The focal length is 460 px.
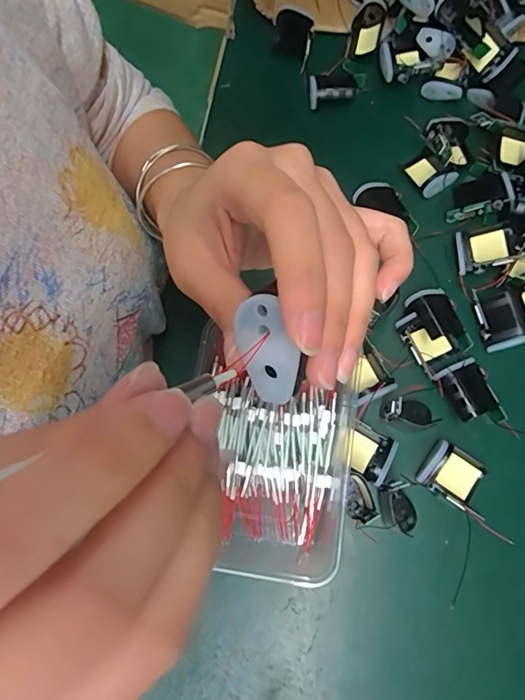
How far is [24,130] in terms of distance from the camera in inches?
8.07

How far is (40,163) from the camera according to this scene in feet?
0.691

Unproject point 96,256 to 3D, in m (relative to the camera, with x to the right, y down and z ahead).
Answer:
(-0.084, -0.047, 0.235)

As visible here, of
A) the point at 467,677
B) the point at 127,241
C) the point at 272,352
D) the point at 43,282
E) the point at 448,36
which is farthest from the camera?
the point at 448,36

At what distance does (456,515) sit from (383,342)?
0.138 metres

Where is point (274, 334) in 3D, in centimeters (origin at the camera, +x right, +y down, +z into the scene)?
(0.4, -0.5, 13.8)

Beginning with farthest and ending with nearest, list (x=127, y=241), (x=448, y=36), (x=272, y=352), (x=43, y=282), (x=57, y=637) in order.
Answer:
(x=448, y=36) > (x=127, y=241) > (x=43, y=282) > (x=272, y=352) > (x=57, y=637)

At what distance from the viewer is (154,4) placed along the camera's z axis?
0.480 metres

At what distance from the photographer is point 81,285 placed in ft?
0.754

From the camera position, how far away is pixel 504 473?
33.5cm

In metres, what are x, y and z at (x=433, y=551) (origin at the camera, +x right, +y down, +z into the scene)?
(0.123, 0.145, 0.330)

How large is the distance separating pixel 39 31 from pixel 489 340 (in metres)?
0.346

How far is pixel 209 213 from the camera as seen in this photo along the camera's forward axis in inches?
6.59

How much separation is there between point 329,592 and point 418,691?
3.19 inches

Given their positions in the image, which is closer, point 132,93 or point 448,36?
point 132,93

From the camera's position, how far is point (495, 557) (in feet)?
1.063

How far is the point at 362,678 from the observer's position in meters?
0.308

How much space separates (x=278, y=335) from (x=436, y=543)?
0.268 meters

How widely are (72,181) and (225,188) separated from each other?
0.365ft

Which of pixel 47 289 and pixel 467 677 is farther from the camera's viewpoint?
pixel 467 677

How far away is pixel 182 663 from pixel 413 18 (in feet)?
1.804

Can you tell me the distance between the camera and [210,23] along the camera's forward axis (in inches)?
17.83

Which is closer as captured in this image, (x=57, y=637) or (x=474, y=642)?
(x=57, y=637)
